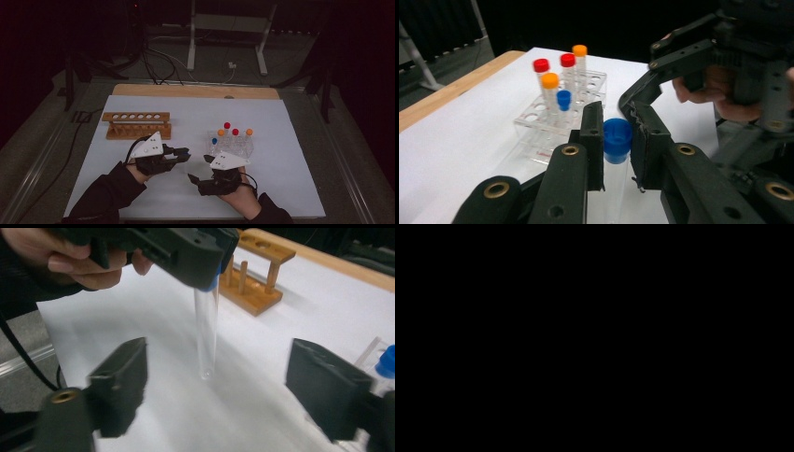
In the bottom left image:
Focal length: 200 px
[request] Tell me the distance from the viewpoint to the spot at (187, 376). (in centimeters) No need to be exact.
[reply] Looks like 25 cm.
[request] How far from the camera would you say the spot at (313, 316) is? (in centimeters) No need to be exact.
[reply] About 32 cm from the camera.
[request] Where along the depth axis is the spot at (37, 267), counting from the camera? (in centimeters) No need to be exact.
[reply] Its depth is about 17 cm.
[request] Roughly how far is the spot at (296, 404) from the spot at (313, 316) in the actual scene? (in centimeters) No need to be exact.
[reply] Estimated: 16 cm.
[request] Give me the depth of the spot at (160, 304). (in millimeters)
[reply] About 352 mm.
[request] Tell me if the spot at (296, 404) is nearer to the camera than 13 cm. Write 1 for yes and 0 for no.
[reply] 0
